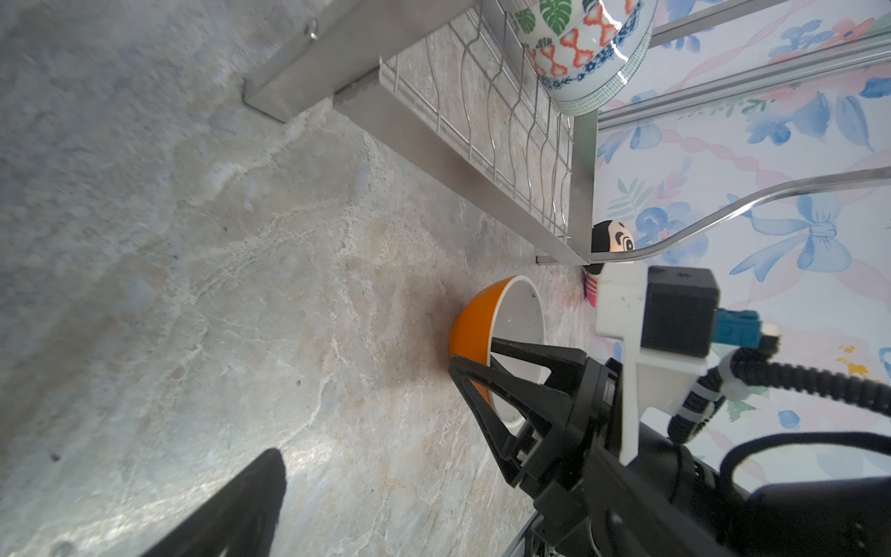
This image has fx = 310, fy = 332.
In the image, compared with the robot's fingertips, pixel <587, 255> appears higher.
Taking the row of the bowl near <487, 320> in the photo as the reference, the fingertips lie below it.
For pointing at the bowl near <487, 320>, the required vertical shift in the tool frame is down.
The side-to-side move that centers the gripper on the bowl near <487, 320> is 3.9 centimetres to the right.
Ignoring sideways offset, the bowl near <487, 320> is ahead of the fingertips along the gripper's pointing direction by 13.4 centimetres.
